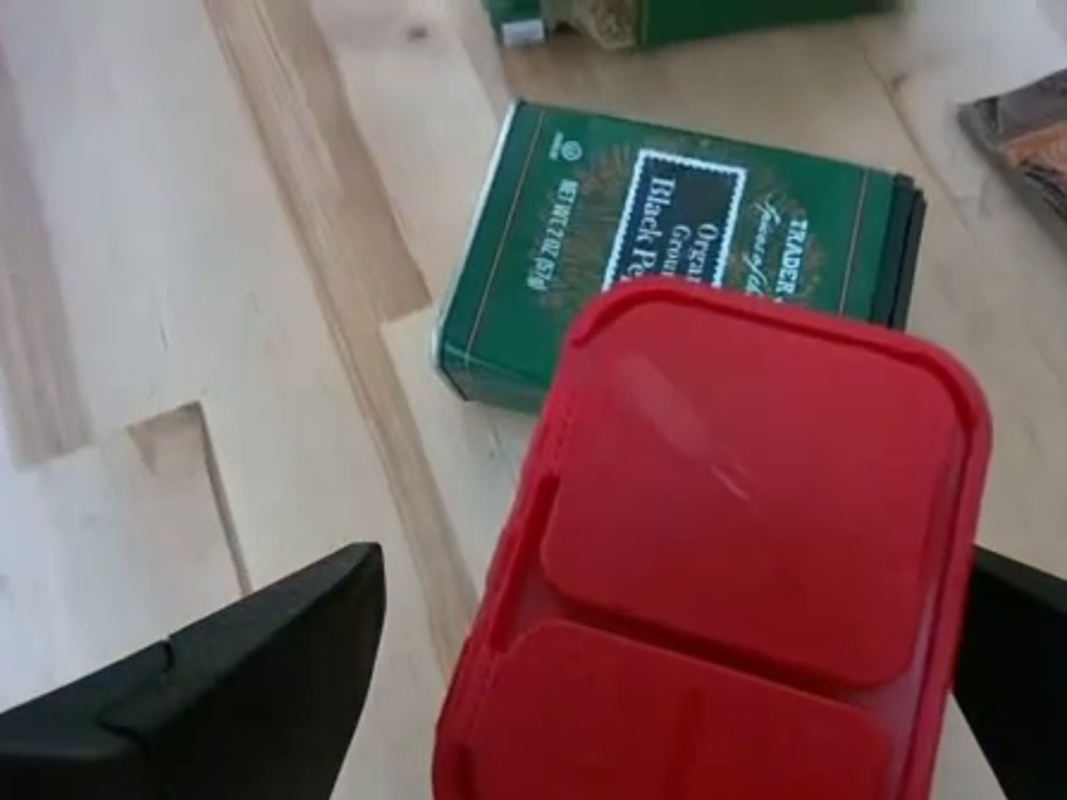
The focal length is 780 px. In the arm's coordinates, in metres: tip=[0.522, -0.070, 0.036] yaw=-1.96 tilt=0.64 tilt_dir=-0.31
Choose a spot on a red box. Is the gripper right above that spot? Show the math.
Red box: pixel (691, 717)
Where the gripper would land: (656, 572)
Gap right in the picture ≈ 0.002 m
Gap up in the picture ≈ -0.018 m
Picture right, in the arm's axes = (cos(yaw), sin(yaw)) = (cos(-1.96), sin(-1.96)) = (-0.379, -0.925)
Picture up, in the arm's axes = (-sin(yaw), cos(yaw)) = (0.925, -0.379)
Move = gap right × picture right + gap up × picture up = 0.002 × (-0.379, -0.925) + (-0.018) × (0.925, -0.379) = (-0.017, 0.005) m
Target = tip + move = (0.522, -0.070) + (-0.017, 0.005) = (0.505, -0.065) m
Distance to move = √((-0.017)² + 0.005²) = 0.018 m
Lined up (within 0.02 m)? 0.018 < 0.02, so yes
